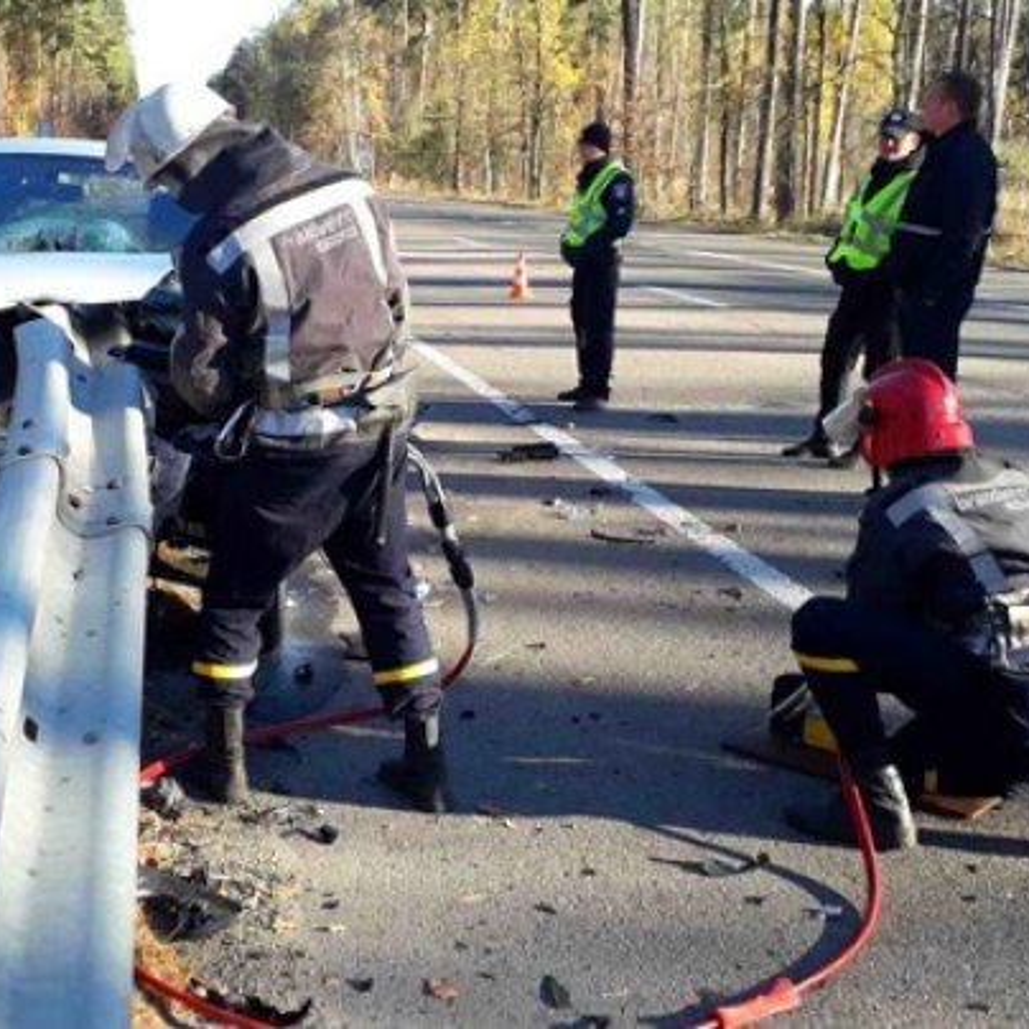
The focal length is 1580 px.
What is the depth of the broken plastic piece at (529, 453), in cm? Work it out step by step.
Edges: (498, 454), (560, 451)
Real size ≈ 33.0 cm
Size in pixels = √((560 - 498)² + (454 - 451)²) = 62 px
Distance = focal length × real size / size in pixels = 1580 × 33.0 / 62 = 841.0 cm
